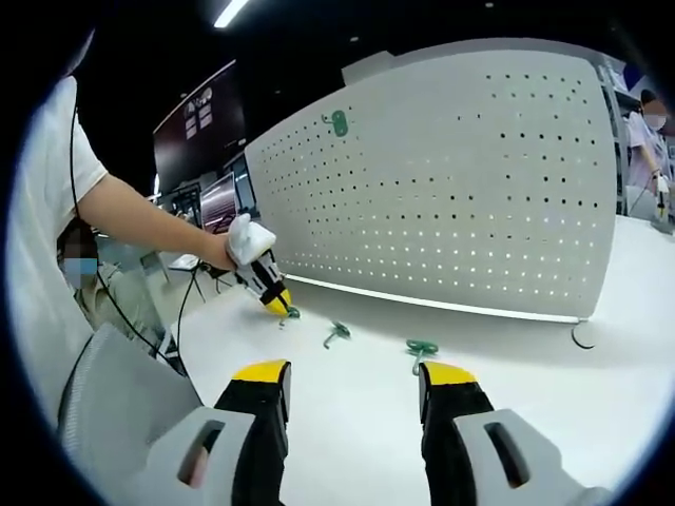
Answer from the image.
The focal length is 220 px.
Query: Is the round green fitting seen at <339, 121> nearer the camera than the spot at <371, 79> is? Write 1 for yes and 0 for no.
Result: 0
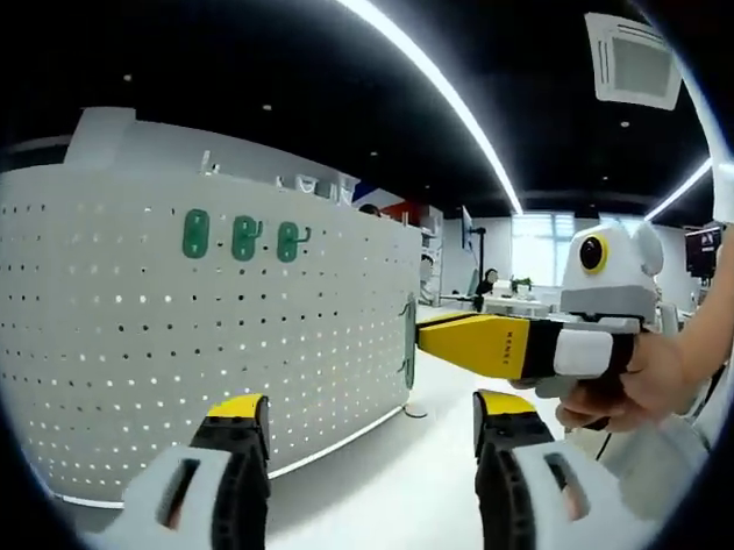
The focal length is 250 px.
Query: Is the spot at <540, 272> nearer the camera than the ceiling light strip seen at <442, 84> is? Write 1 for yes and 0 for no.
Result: 0
